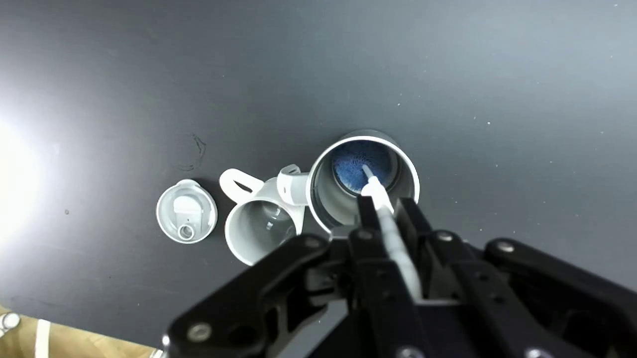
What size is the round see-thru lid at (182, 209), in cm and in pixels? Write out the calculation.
Actual size ~ 8.7 cm
Endpoints: (164, 191), (208, 234)
Size in the image = sqrt((208 - 164)**2 + (234 - 191)**2) = 62 px
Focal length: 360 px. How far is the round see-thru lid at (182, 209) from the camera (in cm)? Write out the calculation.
Distance from the camera = focal length * actual size / size in the image = 360 * 8.7 / 62 = 50.5 cm
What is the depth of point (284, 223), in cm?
50.1
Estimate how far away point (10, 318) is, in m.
1.477
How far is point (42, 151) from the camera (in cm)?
53.5
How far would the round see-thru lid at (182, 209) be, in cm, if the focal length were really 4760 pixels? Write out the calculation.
Distance from the camera = focal length * actual size / size in the image = 4760 * 8.7 / 62 = 667.9 cm
